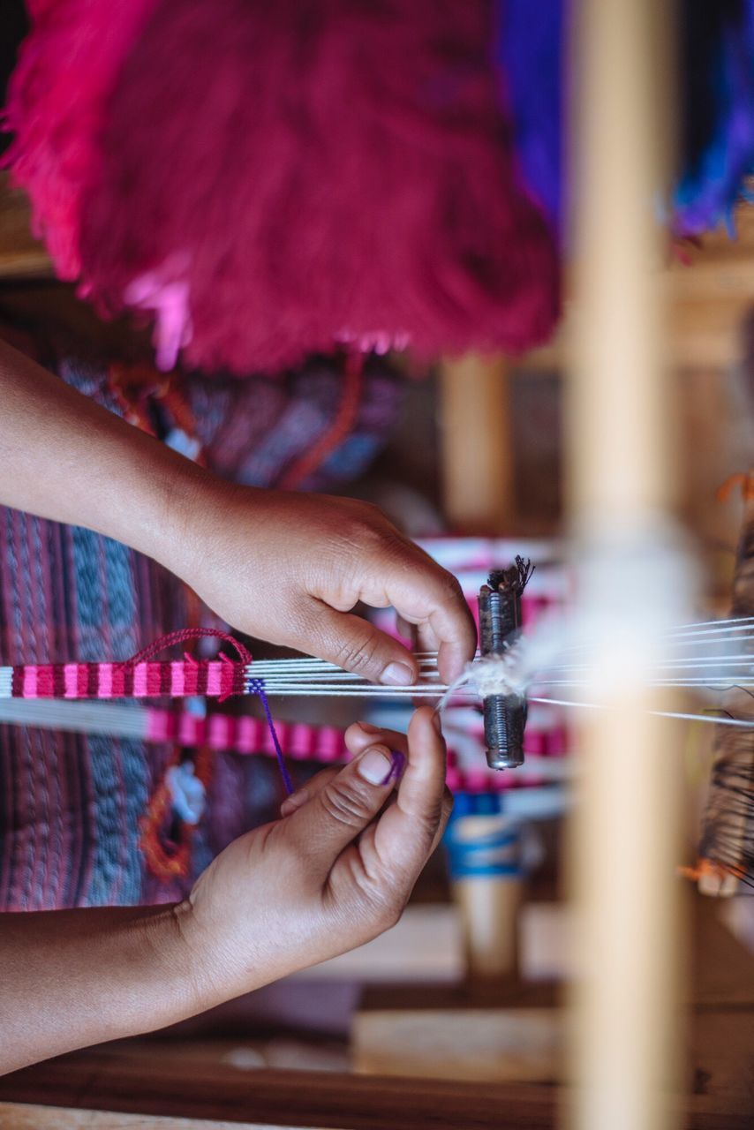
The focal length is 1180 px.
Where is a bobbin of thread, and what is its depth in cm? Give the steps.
Location: (495, 643)
Opposite edges: (502, 571), (502, 767)
Span in pixels = 767 - 571 = 196 px
Physical span ~ 8.2 cm
Distance from the camera = focal length * physical span / span in pixels = 1180 * 8.2 / 196 = 49.4 cm
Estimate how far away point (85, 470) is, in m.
0.521
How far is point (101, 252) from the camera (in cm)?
73.3
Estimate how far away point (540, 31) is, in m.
0.683
